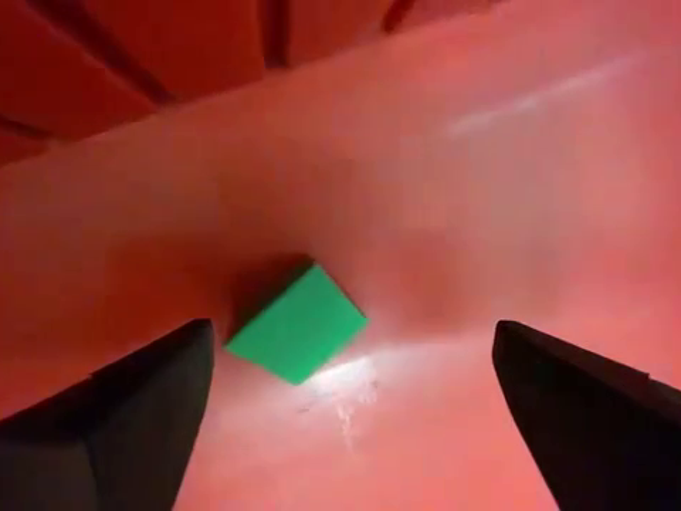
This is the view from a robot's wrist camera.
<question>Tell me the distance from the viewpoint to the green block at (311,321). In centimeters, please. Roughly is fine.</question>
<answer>13 cm.</answer>
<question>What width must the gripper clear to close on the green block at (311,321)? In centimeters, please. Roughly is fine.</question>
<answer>3 cm.</answer>
